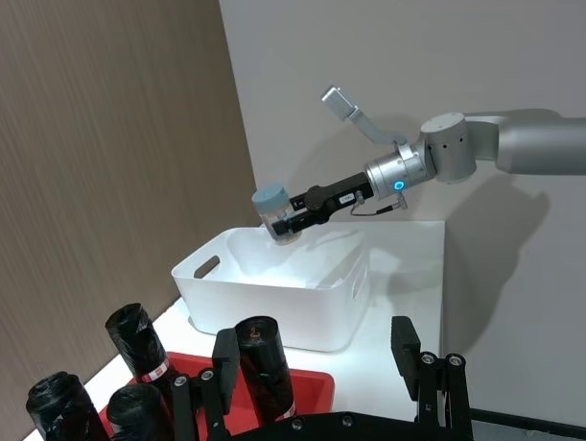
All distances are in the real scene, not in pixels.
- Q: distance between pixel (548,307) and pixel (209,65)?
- I get 101.7 cm.
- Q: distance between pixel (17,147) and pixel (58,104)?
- I get 8.8 cm.
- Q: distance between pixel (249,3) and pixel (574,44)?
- I get 68.4 cm.
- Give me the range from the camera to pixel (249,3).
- Roughly 86.8 cm from the viewpoint.
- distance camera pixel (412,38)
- That's 78.8 cm.
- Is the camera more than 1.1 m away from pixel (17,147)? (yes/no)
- no
